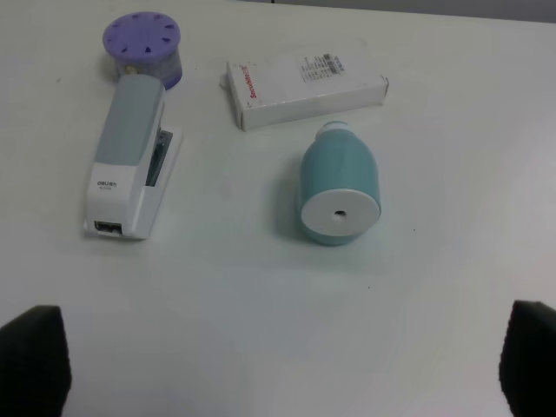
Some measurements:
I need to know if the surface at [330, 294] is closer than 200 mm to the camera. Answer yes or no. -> no
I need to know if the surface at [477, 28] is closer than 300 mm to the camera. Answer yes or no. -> no
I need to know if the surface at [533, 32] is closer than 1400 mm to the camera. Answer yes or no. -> yes
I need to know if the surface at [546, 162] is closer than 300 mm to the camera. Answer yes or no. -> no
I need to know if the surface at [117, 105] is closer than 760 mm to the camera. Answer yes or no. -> yes
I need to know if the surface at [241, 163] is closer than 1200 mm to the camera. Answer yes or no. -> yes
